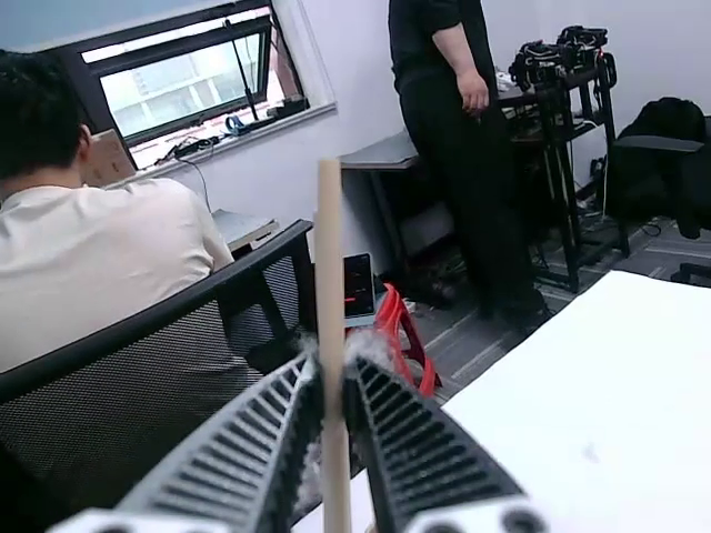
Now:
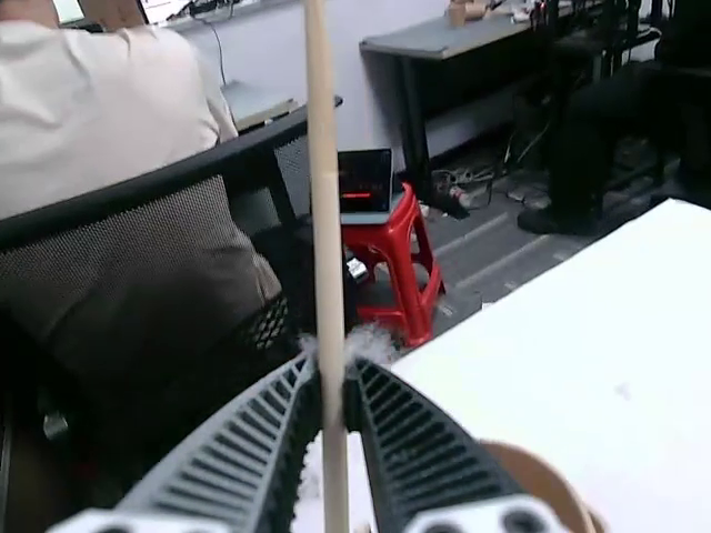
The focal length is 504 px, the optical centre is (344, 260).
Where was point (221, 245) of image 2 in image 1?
[216, 368]
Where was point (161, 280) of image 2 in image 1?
[161, 407]
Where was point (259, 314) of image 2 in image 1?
hidden
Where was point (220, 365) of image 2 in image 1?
hidden
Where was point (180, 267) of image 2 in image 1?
[178, 392]
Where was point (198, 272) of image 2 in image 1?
[195, 395]
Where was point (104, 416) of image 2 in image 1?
out of view
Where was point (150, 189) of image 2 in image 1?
[148, 324]
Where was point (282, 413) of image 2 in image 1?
on the gripper
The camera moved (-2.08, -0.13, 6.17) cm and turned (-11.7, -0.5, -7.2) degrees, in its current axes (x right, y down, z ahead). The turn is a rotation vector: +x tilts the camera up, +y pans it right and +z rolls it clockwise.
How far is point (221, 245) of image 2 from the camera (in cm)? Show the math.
Same point in image 1: (216, 368)
Lens distortion: small
Corrected for the turn = (216, 368) rotated by (11.7, 0.5, 7.2) degrees = (217, 247)
Parallax in x = 217 - 221 = -4 px, too small to triangulate
Estimated depth ≈ 60.5 cm
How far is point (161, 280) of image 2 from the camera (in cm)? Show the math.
Same point in image 1: (161, 407)
Lens distortion: small
Corrected for the turn = (161, 407) rotated by (11.7, 0.5, 7.2) degrees = (162, 278)
Parallax in y = 278 - 280 = -2 px, too small to triangulate
Estimated depth ≈ 58.2 cm
